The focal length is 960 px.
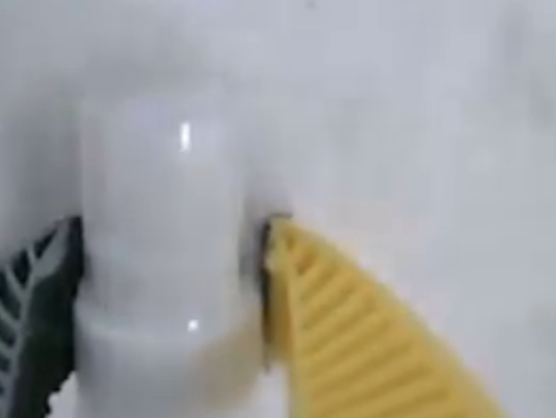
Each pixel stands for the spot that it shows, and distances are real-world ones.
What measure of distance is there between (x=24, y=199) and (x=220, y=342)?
0.035m

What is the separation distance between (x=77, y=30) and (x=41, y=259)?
0.029m

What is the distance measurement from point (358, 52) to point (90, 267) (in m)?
0.044

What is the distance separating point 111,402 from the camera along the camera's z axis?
11.8cm

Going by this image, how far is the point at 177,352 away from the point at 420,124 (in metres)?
0.045

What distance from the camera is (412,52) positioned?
12.7 cm

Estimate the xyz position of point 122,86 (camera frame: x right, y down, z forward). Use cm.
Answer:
(-2.0, -1.6, 12.4)

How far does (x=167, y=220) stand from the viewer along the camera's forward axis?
11.2 cm

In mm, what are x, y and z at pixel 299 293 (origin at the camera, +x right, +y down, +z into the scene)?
(2, 10, 114)

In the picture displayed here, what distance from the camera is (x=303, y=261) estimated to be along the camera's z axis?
0.120m

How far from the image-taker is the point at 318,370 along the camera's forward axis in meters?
0.105

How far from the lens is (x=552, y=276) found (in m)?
0.144

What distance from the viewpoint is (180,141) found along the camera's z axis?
0.360 feet

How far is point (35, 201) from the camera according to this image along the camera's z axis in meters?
0.131

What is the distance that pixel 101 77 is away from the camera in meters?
0.124

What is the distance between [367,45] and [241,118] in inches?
0.75

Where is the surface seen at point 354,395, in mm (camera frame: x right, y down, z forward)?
(8, 19, 102)
